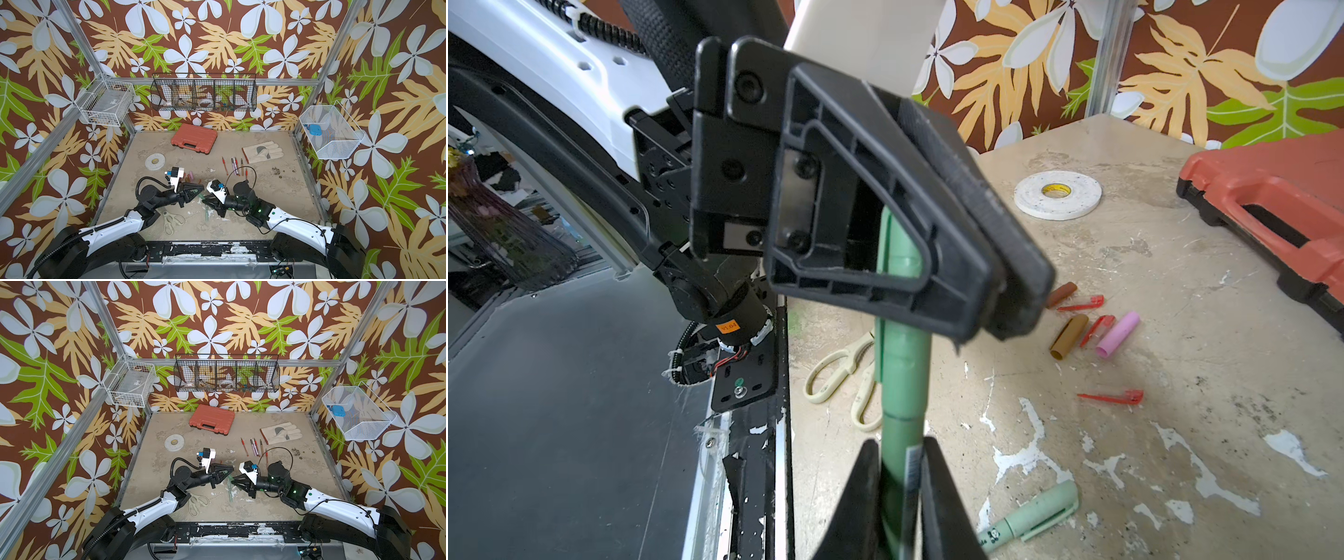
[request] Estimate the depth separation of the surface at (960, 71) relative to the surface at (1204, 216).
[reply] 7.7in
[request] delta depth the surface at (1018, 192) vs the surface at (1078, 445)?
[reply] 9.9in
[request] What is the depth value of the surface at (754, 355)?
[reply] 15.1in
[request] How much distance separates the camera from the surface at (545, 377)?
[reply] 17.3in
[request] Camera-to-surface at (1234, 333) range?
[reply] 11.7in
